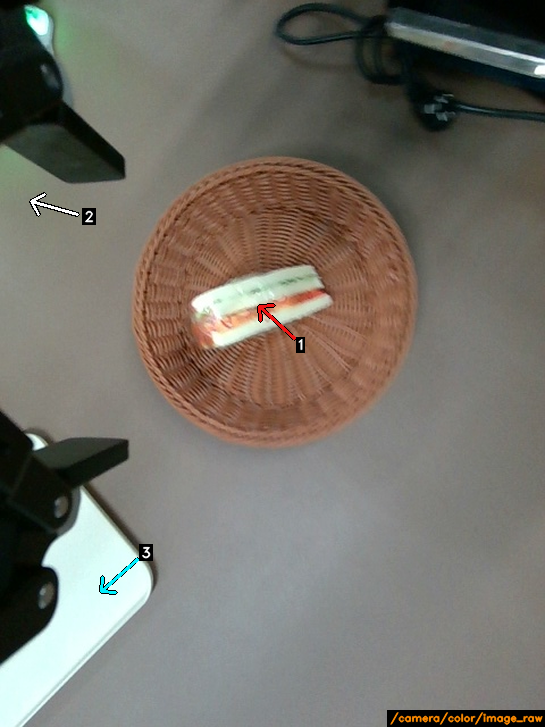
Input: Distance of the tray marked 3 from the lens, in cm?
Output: About 53.5 cm
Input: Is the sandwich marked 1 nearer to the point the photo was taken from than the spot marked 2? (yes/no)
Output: Yes
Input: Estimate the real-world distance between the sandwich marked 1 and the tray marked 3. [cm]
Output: About 40.5 cm
